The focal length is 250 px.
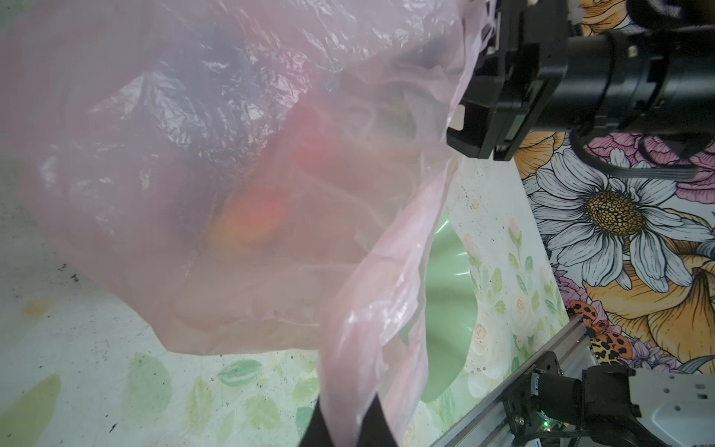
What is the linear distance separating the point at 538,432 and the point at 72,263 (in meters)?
0.64

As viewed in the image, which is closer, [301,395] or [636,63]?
[636,63]

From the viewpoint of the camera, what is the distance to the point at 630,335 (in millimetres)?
569

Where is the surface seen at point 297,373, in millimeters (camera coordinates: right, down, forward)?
(-51, 149, 253)

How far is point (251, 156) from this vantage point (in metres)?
0.22

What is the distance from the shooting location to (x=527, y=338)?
1.583ft

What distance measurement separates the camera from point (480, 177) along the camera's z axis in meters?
0.55

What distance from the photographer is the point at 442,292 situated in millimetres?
343

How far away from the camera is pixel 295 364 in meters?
0.25

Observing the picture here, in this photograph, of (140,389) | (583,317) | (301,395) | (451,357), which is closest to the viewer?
(140,389)

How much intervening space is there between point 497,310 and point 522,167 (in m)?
0.46

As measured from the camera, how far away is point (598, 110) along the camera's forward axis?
0.16 m

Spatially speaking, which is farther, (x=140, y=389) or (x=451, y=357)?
(x=451, y=357)

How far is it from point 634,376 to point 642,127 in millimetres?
351

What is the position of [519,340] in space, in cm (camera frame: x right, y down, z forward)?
(32.0, 21.8, 46.9)

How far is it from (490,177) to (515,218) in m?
0.11

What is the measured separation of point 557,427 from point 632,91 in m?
0.54

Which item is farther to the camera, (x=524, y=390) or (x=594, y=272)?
(x=594, y=272)

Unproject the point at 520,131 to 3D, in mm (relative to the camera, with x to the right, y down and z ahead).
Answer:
(120, -55, 176)

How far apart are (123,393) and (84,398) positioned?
0.02 metres

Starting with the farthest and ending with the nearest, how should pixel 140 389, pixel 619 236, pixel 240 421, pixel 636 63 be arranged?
pixel 619 236 > pixel 240 421 > pixel 140 389 > pixel 636 63

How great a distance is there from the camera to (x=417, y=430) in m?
0.31

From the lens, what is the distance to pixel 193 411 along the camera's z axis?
20.5 centimetres
